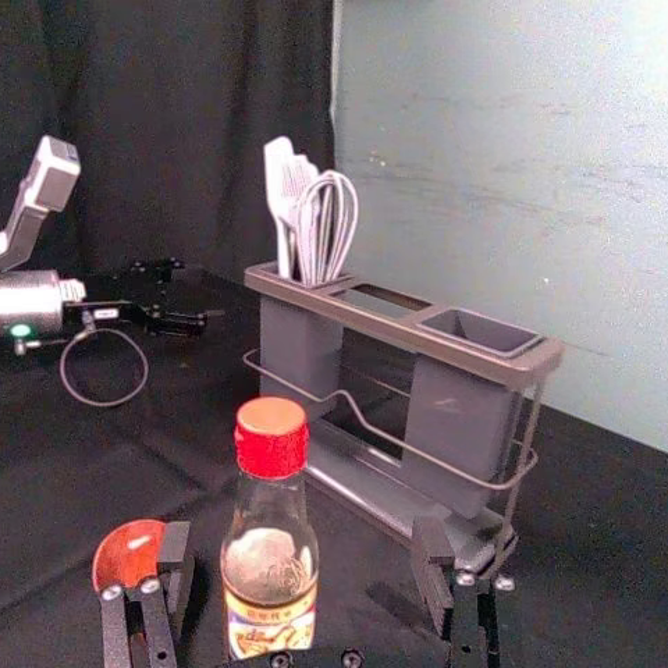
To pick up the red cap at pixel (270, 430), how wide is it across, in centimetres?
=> Around 3.0 centimetres.
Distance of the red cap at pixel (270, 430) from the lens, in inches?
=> Around 8.6 inches.
